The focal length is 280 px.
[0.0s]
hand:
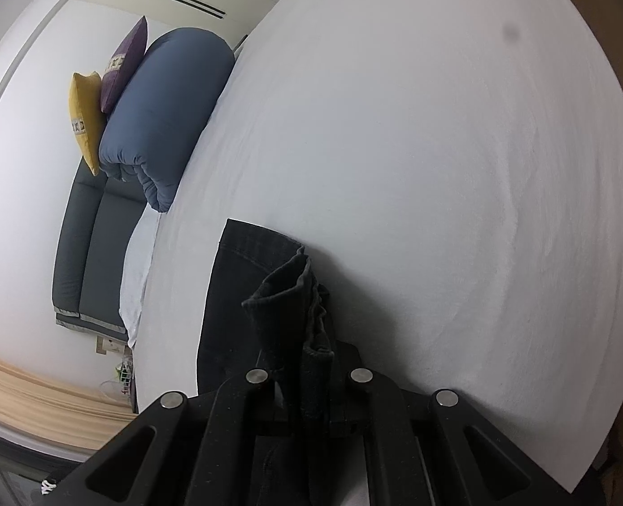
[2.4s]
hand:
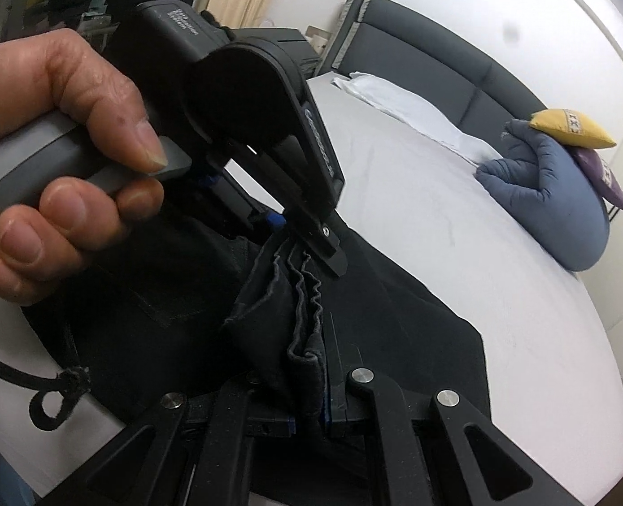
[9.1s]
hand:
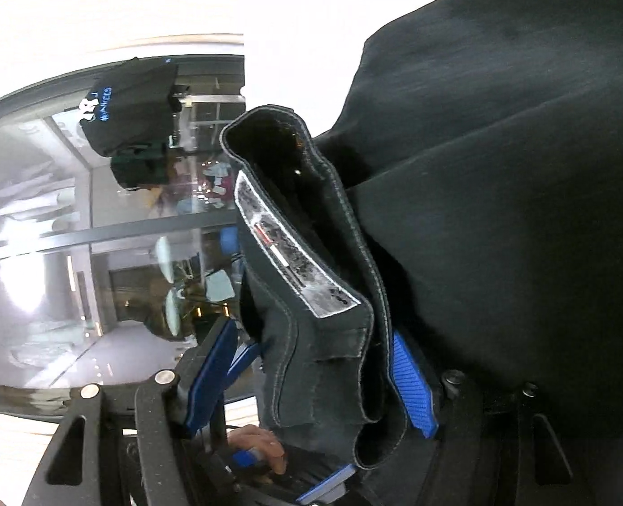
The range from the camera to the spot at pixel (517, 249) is 70 millimetres.
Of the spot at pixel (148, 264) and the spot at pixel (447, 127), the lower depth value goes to the spot at pixel (447, 127).
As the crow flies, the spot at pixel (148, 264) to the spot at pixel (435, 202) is 2676 millimetres.
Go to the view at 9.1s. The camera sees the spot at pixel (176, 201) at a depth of 2228 millimetres.
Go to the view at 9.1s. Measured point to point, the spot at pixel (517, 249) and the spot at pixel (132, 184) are 2212 millimetres apart.
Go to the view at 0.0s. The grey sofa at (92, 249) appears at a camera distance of 1378 millimetres.
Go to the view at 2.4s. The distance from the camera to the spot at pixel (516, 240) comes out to 711 millimetres.
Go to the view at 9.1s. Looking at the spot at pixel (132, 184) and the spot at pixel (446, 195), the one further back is the spot at pixel (132, 184).
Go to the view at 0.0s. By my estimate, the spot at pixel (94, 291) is 1407 millimetres from the camera.
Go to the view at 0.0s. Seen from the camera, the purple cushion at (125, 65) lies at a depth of 642 millimetres.
